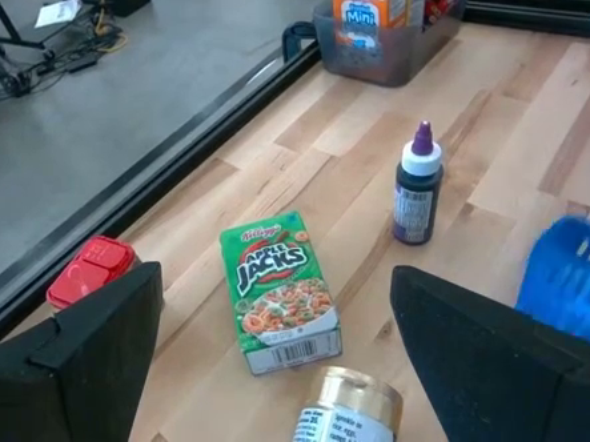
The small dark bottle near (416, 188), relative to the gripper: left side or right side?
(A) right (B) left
A
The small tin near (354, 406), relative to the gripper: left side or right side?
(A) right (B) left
A
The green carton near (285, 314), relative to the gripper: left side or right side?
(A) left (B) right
B
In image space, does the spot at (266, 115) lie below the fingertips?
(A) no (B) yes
A
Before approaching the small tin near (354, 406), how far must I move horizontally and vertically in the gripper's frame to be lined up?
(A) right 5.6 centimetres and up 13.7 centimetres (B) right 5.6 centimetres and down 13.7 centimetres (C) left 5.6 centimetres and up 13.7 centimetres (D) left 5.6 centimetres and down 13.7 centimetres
B
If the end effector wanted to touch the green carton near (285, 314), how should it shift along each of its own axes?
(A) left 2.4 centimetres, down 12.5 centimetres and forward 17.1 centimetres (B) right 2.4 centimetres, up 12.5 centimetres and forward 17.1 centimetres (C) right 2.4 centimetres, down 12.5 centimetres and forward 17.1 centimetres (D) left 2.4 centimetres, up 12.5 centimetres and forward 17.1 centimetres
C
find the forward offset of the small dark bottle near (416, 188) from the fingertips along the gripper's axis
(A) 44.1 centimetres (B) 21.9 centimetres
B
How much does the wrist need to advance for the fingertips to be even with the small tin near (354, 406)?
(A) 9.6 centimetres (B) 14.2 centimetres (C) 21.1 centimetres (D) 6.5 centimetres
A
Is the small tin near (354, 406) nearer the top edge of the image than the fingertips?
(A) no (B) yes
A
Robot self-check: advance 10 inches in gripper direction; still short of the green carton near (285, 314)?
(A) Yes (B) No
B
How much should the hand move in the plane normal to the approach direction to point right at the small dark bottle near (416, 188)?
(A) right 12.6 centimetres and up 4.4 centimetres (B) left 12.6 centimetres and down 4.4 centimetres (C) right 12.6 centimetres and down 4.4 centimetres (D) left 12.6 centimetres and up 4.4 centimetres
C
